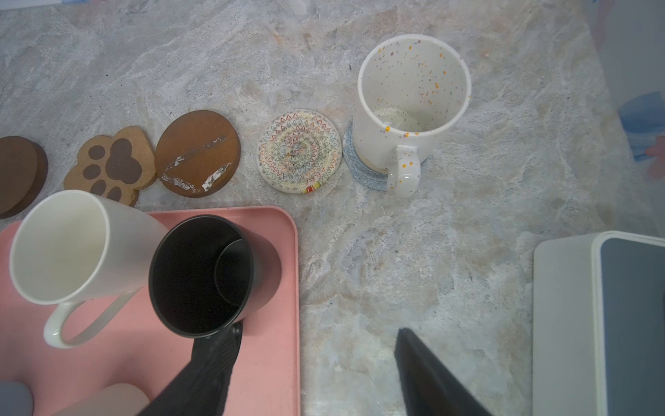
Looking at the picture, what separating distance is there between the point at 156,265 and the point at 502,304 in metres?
0.325

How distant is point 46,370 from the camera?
26.0 cm

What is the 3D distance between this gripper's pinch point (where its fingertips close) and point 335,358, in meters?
0.176

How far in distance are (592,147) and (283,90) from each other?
382 millimetres

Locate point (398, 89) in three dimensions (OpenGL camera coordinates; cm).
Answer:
(8.9, 12.2, -25.6)

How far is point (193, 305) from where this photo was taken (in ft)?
0.676

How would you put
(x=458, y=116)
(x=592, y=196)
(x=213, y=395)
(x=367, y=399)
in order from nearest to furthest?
(x=213, y=395) < (x=458, y=116) < (x=367, y=399) < (x=592, y=196)

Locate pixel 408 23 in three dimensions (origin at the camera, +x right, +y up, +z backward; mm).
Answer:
(130, 245, -332)

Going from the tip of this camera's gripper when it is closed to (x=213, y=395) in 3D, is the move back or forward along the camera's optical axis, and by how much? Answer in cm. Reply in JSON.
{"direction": "back", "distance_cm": 1.8}

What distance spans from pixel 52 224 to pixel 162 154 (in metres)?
0.133

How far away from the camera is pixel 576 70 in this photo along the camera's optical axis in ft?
0.970

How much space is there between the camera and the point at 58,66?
368mm

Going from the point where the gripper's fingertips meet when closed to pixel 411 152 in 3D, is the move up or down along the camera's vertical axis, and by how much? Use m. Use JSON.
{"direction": "up", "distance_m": 0.094}

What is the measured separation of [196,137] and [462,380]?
0.395m

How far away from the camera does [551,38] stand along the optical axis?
1.014ft

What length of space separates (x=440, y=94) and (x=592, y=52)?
0.855 ft

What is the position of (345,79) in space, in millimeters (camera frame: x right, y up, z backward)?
(37, 164, -319)

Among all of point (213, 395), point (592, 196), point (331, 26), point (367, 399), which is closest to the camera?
point (213, 395)

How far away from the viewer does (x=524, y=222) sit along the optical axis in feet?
0.847

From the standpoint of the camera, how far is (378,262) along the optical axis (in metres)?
0.261

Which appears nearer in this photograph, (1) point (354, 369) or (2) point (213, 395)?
(2) point (213, 395)

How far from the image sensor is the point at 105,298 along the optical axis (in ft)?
0.903

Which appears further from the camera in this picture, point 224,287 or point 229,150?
point 229,150

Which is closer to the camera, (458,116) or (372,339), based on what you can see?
(458,116)

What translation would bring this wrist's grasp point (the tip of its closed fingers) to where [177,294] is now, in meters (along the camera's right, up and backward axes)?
(-0.118, -0.017, -0.100)

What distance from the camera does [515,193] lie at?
26.6cm

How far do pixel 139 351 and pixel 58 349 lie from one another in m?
0.099
